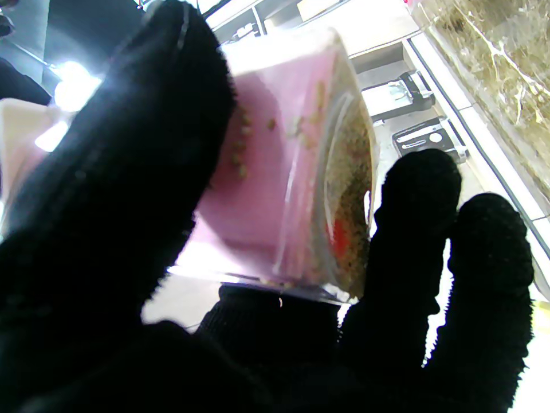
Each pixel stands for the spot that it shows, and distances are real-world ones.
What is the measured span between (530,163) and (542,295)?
0.182 m

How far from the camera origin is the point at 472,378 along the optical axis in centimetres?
8.9

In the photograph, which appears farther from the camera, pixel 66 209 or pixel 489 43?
pixel 489 43

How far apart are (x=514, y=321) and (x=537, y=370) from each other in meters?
0.419

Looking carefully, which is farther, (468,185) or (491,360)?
(468,185)

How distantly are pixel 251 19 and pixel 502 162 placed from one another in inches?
33.39

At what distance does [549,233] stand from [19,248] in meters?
0.595

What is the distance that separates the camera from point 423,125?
64.4 centimetres

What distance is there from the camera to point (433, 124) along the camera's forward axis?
63.7 cm

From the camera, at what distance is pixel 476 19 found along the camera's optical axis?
37.8 cm

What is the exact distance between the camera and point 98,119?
54 mm

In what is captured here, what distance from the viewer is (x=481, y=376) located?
88mm

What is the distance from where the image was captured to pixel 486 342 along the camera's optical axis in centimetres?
9.0

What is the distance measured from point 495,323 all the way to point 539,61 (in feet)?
1.084

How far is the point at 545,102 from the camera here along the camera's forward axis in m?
0.319

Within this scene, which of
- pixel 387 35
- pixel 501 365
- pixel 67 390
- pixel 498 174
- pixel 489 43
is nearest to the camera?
pixel 67 390

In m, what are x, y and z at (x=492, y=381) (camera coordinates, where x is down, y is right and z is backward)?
(0.050, 0.063, -0.088)

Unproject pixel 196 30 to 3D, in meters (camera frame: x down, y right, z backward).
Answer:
(-0.033, -0.015, -0.060)

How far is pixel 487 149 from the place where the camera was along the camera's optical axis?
1.808ft

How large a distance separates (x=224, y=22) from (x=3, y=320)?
1.198m

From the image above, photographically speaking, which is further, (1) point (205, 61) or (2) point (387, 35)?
(2) point (387, 35)

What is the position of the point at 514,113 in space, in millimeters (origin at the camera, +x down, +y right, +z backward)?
(-120, 311, -402)

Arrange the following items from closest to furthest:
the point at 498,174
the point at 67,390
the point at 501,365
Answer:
the point at 67,390 → the point at 501,365 → the point at 498,174
